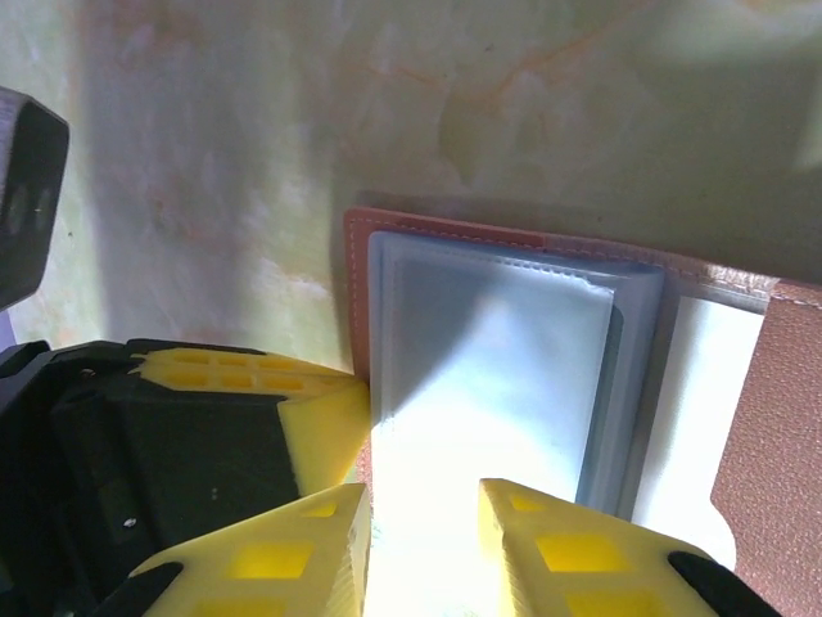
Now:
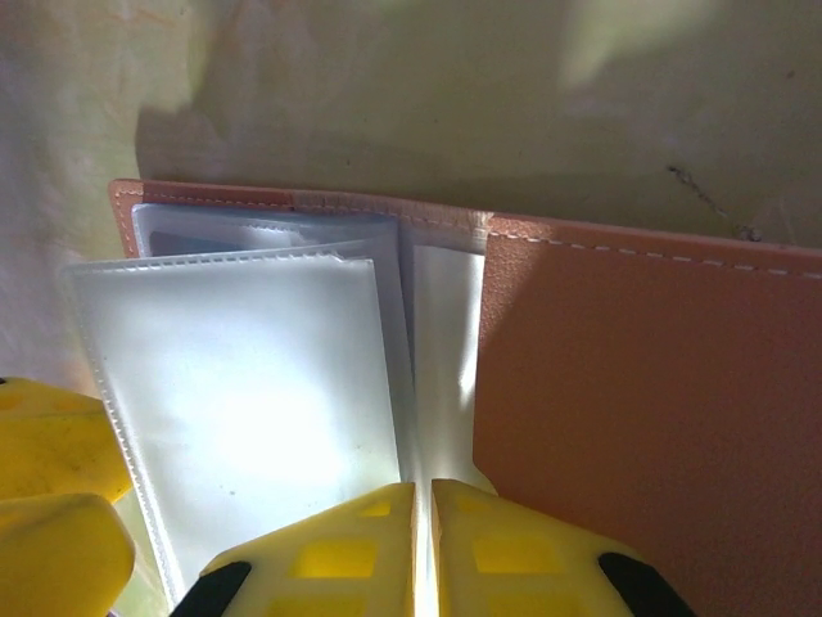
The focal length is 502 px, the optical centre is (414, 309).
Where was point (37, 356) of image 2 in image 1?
hidden
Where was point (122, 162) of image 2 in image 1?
[347, 191]
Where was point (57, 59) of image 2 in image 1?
[299, 99]
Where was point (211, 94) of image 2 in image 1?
[461, 146]
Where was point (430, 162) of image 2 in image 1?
[689, 230]
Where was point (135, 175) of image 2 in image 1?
[358, 203]
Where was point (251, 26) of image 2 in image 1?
[519, 95]
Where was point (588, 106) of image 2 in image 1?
out of view
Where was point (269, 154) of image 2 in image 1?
[513, 203]
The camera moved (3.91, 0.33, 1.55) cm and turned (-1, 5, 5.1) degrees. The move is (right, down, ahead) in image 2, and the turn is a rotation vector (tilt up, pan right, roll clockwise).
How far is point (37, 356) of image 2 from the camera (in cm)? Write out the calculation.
Match in image 1: hidden, so can't triangulate
Estimated depth: about 19.9 cm
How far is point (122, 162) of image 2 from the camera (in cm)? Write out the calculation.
Match in image 1: (347, 191)
Lens distortion: small
Without the rotation = (347, 191) rotated by (1, -5, -5.1) degrees = (291, 188)
Parallax in x = 291 - 122 = 169 px
Pixels from centre = 291 - 414 = -123 px
Depth = (focal length * move right - pixels from centre * move ahead) / parallax = (502 * 3.91 - (-123) * 1.55) / 169 = (1962.82 - (-190.65)) / 169 = 2153.47 / 169 = 12.7 cm
